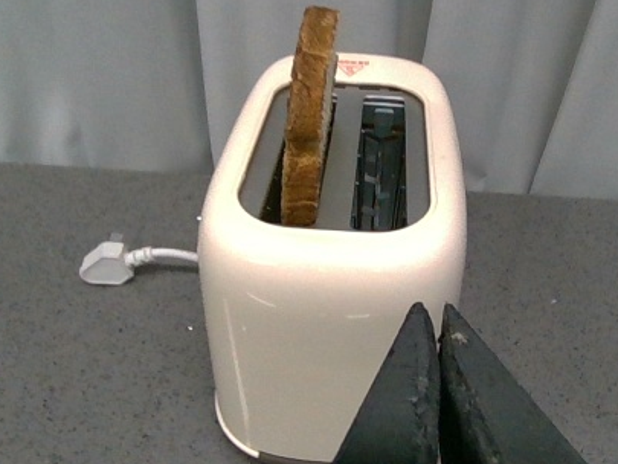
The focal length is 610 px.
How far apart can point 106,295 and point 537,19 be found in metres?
0.402

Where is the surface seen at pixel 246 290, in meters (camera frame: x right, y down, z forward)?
(-0.027, 0.025, 0.270)

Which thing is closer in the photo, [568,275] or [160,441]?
[160,441]

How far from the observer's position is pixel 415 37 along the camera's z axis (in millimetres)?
510

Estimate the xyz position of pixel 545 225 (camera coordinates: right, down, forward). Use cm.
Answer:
(21.6, -0.6, 53.9)

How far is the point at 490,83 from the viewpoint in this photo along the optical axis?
0.509m

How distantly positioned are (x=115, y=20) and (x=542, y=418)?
0.533 metres

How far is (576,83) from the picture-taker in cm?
48.0

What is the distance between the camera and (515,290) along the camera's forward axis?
1.549 ft

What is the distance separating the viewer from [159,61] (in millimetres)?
548

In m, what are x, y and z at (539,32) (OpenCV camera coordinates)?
(0.189, -0.164, 0.479)

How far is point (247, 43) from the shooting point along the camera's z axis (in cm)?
52.1

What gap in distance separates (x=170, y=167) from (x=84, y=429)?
0.978 ft

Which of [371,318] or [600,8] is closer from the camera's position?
[371,318]

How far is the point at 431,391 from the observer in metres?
0.077

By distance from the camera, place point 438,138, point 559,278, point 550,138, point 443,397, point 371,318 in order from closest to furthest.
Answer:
point 443,397 < point 371,318 < point 438,138 < point 559,278 < point 550,138

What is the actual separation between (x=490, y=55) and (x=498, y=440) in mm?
475

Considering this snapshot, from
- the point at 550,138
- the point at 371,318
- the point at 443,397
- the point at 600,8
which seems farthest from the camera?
the point at 550,138

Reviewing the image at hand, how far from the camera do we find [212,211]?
28.2cm

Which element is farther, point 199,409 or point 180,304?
point 180,304

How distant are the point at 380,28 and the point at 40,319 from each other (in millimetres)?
343

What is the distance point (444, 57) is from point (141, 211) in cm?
29.8

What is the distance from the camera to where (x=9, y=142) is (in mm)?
627
